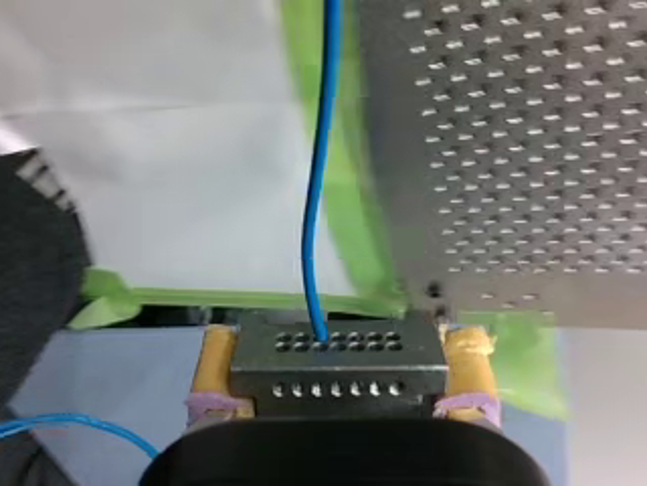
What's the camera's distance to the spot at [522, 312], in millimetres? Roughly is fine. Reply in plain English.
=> 475 mm.
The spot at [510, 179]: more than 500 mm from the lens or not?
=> Nope.
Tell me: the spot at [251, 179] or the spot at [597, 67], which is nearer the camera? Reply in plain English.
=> The spot at [597, 67] is closest.
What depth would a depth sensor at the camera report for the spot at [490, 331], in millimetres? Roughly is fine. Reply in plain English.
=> That's 502 mm.
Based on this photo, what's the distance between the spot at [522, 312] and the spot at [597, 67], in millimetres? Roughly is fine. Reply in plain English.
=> Close to 214 mm.
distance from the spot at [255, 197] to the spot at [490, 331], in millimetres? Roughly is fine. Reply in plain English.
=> 222 mm
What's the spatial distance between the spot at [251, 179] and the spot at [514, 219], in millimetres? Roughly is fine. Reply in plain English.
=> 190 mm or so.
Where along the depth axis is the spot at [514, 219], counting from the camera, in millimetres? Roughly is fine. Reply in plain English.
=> It's roughly 408 mm from the lens.
